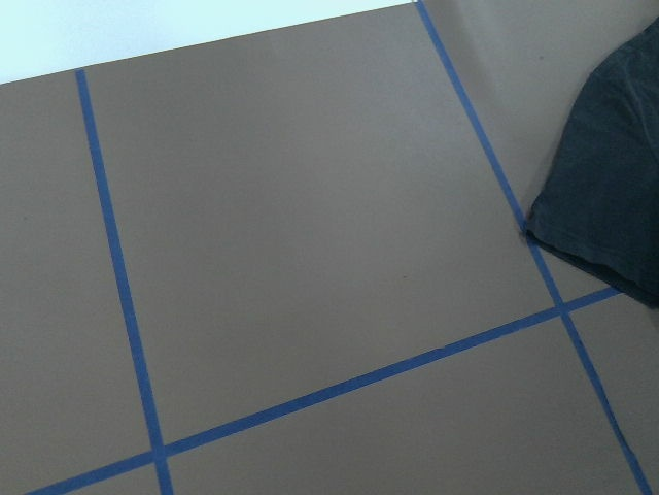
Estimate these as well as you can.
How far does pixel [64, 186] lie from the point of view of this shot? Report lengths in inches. Somewhere near 18.6 in.
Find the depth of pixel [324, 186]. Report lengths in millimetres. It's roughly 503 mm from the lens.
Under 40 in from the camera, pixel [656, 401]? Yes.
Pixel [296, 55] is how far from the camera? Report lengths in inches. About 21.7 in from the camera.
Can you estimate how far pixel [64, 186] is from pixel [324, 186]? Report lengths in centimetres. roughly 25.9 cm
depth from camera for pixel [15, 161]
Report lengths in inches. Looks like 18.8 in.
